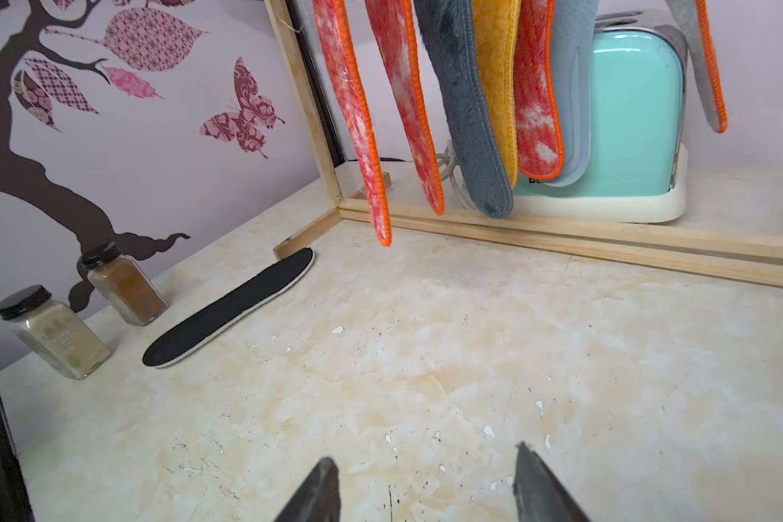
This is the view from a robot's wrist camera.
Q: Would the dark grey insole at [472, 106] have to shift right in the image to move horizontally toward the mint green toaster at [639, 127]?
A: Yes
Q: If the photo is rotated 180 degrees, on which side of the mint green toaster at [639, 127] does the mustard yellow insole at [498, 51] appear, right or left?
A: Right
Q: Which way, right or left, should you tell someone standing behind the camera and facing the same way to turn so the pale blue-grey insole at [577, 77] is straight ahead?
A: Right
